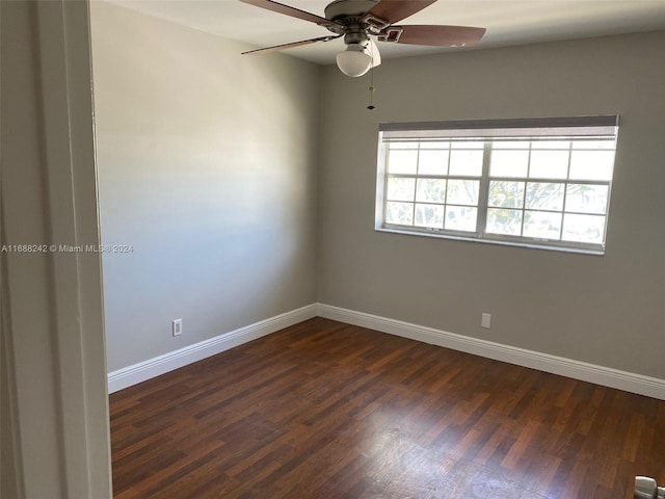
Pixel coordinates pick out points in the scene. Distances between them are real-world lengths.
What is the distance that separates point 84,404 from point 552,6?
3.16 m

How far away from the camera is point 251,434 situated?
279 cm

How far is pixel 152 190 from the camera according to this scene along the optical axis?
3.28 m

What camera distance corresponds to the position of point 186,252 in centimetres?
361

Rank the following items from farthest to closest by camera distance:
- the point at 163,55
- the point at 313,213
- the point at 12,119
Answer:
1. the point at 313,213
2. the point at 163,55
3. the point at 12,119

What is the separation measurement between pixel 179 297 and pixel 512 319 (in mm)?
2650

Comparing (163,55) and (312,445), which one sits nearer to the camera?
(312,445)

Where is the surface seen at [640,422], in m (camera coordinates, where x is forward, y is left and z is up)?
(3.04, -1.95, -1.10)

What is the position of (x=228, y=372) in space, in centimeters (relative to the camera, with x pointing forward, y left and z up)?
(361, 79, -93)

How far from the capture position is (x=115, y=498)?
87.4 inches

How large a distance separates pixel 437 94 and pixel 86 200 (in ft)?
12.9

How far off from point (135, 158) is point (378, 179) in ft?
7.18

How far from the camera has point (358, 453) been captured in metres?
2.62

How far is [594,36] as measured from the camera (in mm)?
3332

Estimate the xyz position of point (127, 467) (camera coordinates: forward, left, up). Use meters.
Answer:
(2.45, 1.05, -1.11)

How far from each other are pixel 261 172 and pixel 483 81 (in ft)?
6.45

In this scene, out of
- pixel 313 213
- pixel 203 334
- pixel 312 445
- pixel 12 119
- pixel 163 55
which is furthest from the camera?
pixel 313 213

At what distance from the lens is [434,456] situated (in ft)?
8.59

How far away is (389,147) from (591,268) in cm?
201

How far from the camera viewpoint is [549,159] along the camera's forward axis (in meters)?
3.73

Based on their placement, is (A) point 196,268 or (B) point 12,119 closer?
(B) point 12,119

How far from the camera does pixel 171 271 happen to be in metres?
3.52

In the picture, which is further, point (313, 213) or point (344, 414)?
point (313, 213)
